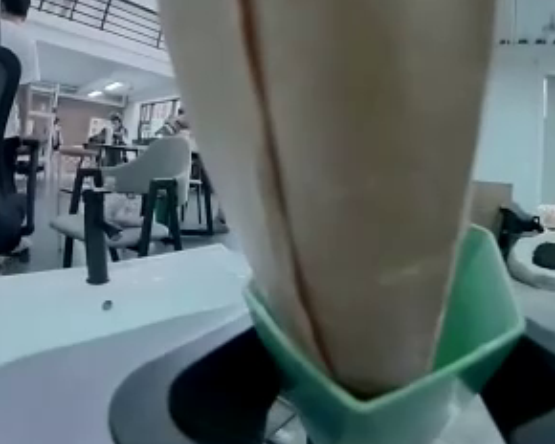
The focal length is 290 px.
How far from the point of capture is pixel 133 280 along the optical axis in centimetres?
60.8

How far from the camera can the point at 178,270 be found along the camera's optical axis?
67.8 cm

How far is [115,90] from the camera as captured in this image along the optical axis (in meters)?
6.635

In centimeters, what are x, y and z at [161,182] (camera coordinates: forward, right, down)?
(103.9, -40.6, -12.5)

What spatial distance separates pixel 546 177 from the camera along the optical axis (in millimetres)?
2510

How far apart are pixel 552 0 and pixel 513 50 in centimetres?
113.6

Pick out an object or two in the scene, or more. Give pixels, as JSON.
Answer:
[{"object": "tube", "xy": [339, 18]}]

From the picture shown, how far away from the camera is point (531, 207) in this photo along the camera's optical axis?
269.6 cm

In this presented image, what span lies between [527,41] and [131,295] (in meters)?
4.371

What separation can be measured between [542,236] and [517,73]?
214.7 centimetres

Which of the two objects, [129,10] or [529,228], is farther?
[129,10]

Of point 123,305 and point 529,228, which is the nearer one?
point 123,305

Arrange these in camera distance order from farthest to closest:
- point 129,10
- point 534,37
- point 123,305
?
point 129,10, point 534,37, point 123,305

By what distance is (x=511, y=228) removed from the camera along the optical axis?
8.555 feet

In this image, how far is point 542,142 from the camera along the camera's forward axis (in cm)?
245.2

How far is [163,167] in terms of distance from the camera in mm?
1252

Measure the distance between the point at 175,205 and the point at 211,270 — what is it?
0.516 meters

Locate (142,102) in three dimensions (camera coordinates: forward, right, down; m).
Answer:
(7.231, -3.619, -2.879)
